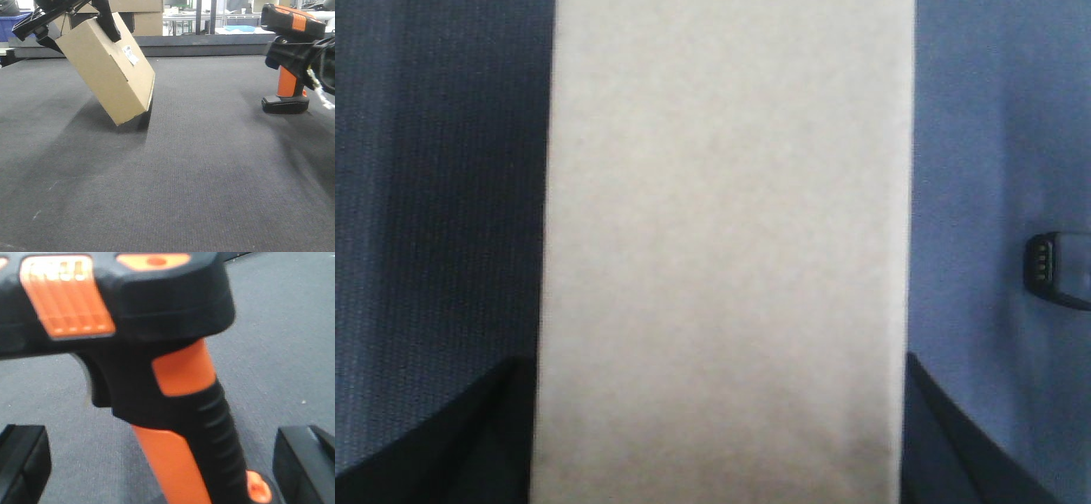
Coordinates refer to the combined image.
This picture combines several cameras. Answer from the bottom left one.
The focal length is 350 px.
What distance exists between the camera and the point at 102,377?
132 mm

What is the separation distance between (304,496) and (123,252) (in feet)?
0.282

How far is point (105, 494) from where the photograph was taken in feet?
0.809

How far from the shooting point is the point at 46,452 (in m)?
0.109

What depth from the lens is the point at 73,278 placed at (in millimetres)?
93

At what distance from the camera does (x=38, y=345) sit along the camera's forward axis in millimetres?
108

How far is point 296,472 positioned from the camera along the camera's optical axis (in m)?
0.097

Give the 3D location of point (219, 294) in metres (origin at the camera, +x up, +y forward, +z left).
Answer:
(0.026, 0.108, -0.016)

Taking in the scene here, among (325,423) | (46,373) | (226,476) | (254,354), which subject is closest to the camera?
(226,476)

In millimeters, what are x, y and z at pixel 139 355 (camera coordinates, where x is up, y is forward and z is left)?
(7, 117, 9)

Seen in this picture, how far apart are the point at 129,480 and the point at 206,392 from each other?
14.4cm

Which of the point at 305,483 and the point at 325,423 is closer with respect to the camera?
the point at 305,483

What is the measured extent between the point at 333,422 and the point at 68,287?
210mm

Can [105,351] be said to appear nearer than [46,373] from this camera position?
Yes

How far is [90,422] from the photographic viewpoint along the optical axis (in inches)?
12.88

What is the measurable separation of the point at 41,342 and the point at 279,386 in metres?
0.226

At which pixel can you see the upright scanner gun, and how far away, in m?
(180, 401), 0.126 m

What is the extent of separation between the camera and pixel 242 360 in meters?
0.341
